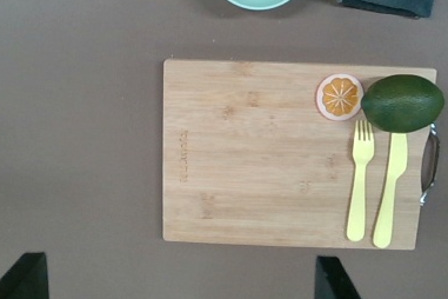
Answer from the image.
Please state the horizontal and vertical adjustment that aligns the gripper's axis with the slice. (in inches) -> right: 6.4; up: 0.9
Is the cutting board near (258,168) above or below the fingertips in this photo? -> Above
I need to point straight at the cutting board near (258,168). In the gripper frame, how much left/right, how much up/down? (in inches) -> right: 2.7; down: 2.8
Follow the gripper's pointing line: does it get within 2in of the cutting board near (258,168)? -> No
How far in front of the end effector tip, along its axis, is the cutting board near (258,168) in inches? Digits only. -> 15.8
